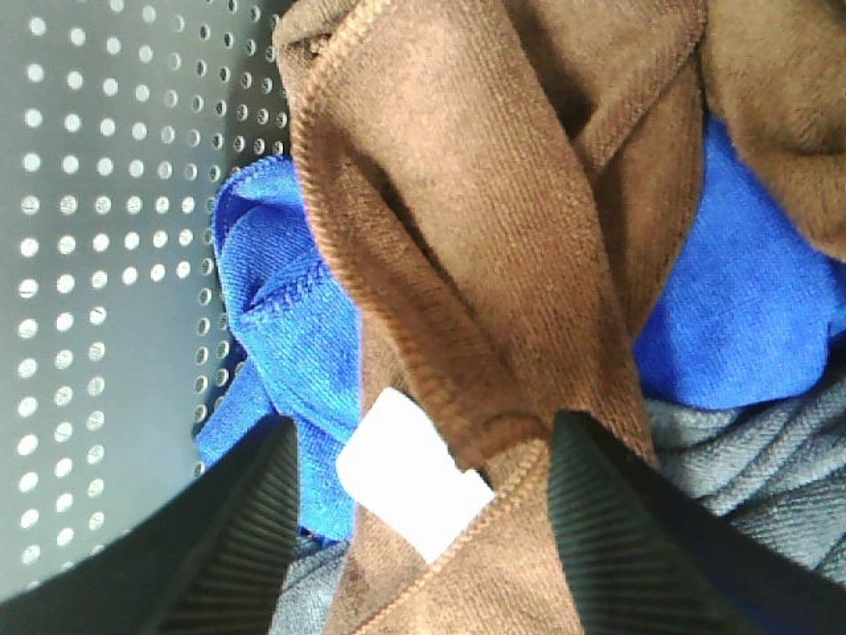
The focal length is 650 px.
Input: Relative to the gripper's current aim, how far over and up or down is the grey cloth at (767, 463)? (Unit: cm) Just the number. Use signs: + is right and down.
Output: [8.8, 2.8]
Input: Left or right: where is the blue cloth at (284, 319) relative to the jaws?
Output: left
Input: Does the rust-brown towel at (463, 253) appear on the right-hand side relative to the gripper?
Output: yep
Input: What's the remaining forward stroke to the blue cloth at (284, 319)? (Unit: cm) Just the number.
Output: 7.3
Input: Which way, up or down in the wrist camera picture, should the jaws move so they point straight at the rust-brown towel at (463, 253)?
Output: up
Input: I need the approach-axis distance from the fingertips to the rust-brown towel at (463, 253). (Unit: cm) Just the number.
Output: 3.5
